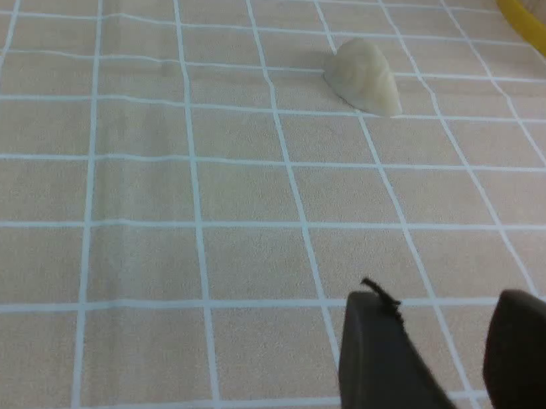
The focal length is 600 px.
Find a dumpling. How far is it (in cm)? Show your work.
Position in the image: (363, 76)
Endpoints: (337, 49), (397, 114)
Apparent size = √((397 - 337)² + (114 - 49)²) = 88 px
Actual size ≈ 5.5 cm
Depth = focal length · actual size / apparent size = 600 · 5.5 / 88 = 37.5 cm
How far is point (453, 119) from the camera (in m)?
0.351
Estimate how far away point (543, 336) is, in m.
0.098
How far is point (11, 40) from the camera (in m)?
0.340
